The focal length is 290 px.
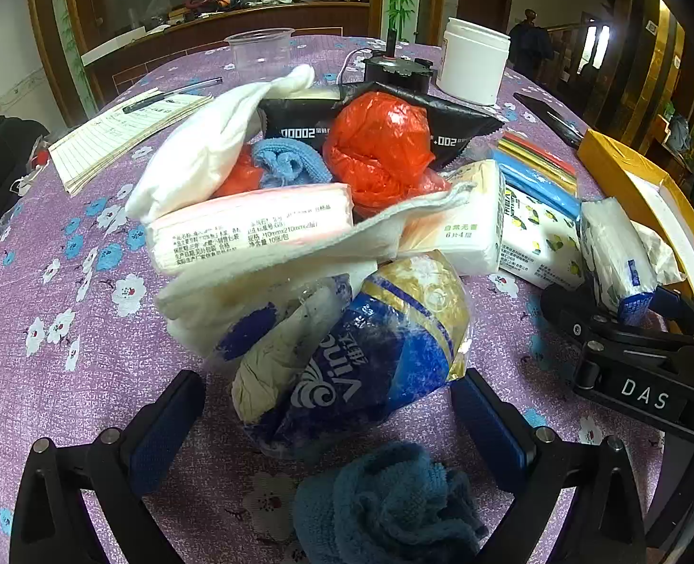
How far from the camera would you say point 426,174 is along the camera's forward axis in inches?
4.75

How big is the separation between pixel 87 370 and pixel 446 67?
0.436 metres

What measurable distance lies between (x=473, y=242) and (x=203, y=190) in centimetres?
10.2

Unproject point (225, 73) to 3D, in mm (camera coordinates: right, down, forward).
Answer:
(-172, -310, 326)

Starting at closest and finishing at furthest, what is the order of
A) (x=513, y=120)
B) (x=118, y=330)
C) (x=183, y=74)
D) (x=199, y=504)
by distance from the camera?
(x=199, y=504) < (x=118, y=330) < (x=513, y=120) < (x=183, y=74)

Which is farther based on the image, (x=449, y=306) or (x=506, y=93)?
(x=506, y=93)

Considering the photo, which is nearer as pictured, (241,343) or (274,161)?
(241,343)

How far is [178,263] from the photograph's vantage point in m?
0.089

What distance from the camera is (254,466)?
3.42 inches

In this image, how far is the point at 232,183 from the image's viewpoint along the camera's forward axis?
106 mm

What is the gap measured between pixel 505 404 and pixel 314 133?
0.449ft

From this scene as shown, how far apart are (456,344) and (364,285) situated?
1.50 inches

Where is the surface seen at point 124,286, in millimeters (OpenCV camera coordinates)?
(-119, 2, 124)

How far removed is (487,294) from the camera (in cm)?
13.5

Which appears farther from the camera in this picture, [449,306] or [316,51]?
[316,51]

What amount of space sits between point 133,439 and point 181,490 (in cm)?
4.0

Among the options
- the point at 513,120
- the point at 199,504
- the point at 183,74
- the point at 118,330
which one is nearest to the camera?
the point at 199,504

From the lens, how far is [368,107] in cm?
10.4

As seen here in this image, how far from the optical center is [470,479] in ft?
0.282

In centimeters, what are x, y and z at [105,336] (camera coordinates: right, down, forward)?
(-11.9, 2.7, 10.8)

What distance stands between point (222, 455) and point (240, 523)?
28 mm

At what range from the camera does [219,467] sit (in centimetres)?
8.4

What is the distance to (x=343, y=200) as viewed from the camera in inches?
3.98
